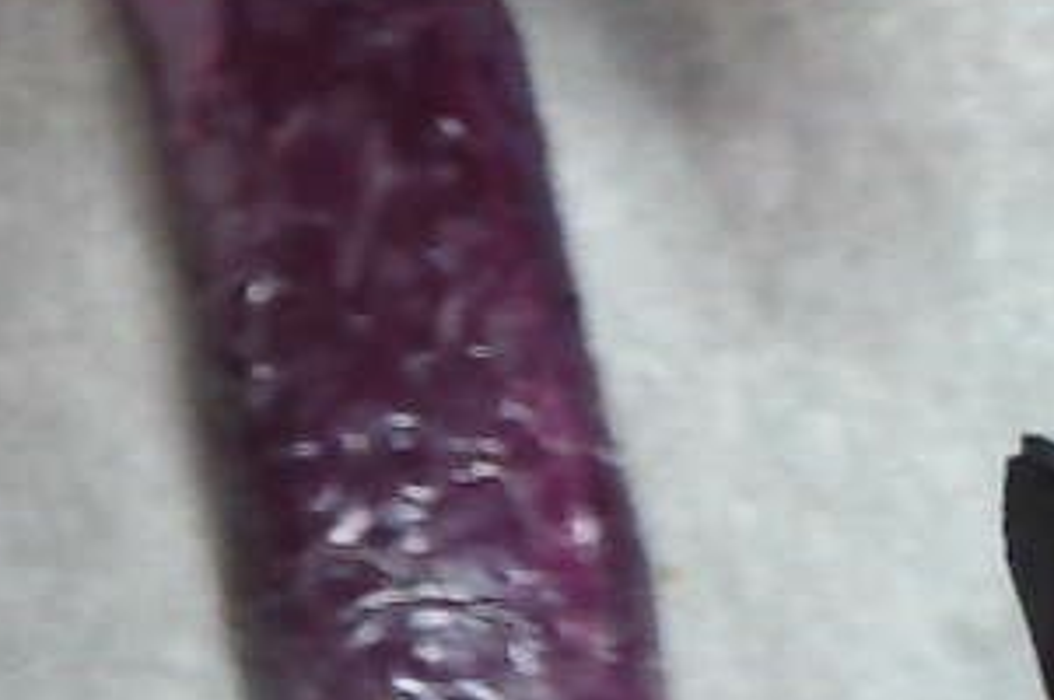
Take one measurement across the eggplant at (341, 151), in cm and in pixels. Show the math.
Real span ≈ 3.6 cm
Edge pixels: (161, 192), (533, 108)
Span in pixels = sqrt((533 - 161)^2 + (192 - 108)^2) = 381 px
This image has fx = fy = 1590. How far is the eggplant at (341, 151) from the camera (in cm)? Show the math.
Distance = focal length * real span / span in pixels = 1590 * 3.6 / 381 = 15.0 cm
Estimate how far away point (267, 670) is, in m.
0.147
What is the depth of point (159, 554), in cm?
17.2
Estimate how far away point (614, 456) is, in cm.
17.8
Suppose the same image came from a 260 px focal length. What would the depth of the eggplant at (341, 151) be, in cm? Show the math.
Distance = focal length * real span / span in pixels = 260 * 3.6 / 381 = 2.5 cm
